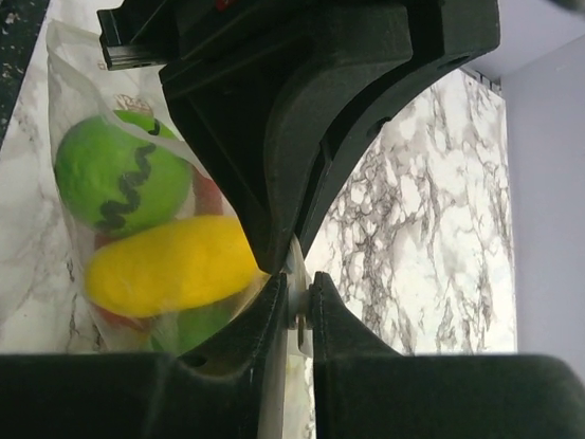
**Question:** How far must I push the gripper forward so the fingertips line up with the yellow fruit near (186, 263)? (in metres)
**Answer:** It's 0.057 m.

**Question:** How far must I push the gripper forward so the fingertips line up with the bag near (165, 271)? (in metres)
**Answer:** It's 0.054 m.

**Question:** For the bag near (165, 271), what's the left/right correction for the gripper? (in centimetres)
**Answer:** 8.3 cm left, approximately.

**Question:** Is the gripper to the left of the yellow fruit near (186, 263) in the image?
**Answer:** no

